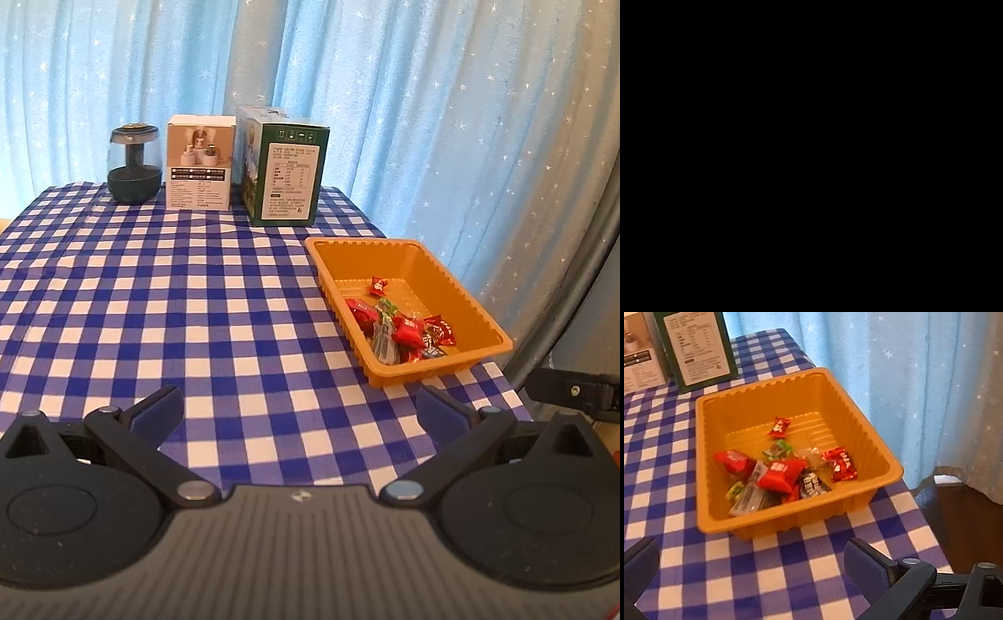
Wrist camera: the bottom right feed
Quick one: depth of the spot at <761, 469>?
421 mm
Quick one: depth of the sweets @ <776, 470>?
396 mm
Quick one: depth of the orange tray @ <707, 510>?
338 mm
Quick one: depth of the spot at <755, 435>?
531 mm
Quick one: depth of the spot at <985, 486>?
1320 mm
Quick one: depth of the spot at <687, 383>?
647 mm
